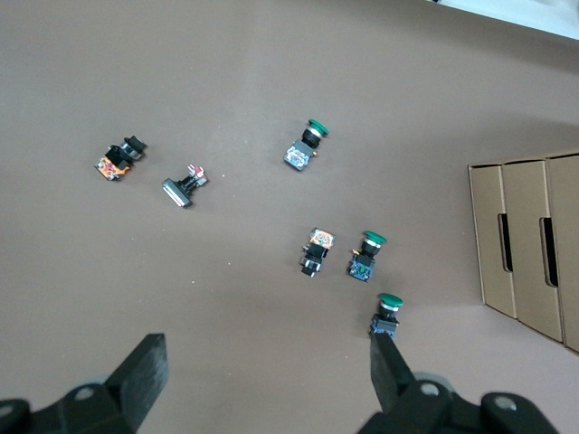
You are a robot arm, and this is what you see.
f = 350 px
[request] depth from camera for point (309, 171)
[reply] Roughly 578 millimeters.
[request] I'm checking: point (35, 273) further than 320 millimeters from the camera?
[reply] Yes.
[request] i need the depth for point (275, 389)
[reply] Roughly 599 millimeters.
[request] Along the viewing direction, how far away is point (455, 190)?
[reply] Roughly 589 millimeters.
